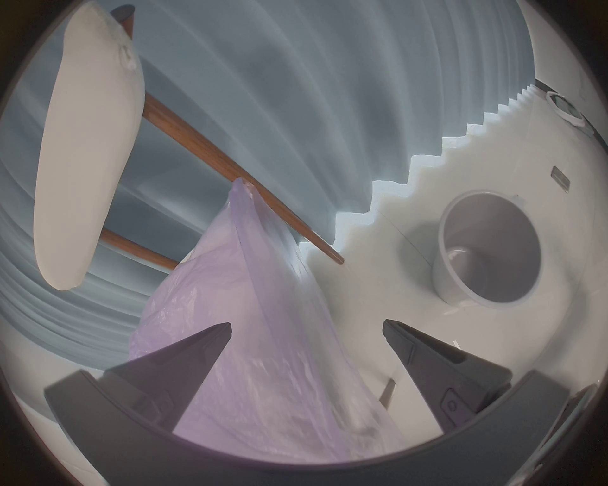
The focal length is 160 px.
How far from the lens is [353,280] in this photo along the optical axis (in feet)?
1.735

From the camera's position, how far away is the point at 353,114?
0.370 metres

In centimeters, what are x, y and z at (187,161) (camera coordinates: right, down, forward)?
(-26.4, -18.8, 30.4)

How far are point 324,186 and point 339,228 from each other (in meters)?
0.193

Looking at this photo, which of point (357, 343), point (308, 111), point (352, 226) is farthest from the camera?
point (352, 226)

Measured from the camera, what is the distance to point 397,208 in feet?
1.784

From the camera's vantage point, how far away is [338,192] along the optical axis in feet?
1.692

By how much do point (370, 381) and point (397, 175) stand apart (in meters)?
0.676

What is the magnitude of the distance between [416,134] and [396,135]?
0.199 m

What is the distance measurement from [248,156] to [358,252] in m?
0.455

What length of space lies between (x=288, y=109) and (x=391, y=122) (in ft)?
0.910

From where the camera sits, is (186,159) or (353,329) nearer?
(186,159)

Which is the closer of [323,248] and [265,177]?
[265,177]

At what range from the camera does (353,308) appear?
491mm

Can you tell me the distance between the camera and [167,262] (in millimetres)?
336

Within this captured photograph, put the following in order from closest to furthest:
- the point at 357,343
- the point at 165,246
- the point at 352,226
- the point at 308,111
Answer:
the point at 308,111, the point at 165,246, the point at 357,343, the point at 352,226

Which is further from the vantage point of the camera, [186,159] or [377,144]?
[377,144]

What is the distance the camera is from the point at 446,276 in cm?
23.6

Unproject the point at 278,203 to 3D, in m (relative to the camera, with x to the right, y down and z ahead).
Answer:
(-0.044, -0.070, 0.282)

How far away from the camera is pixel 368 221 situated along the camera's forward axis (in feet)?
1.935

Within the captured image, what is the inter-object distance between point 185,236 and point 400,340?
0.508 metres

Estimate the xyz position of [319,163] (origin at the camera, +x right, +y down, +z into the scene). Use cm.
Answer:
(4.3, -22.3, 42.9)

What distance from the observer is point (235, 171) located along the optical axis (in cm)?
22.7
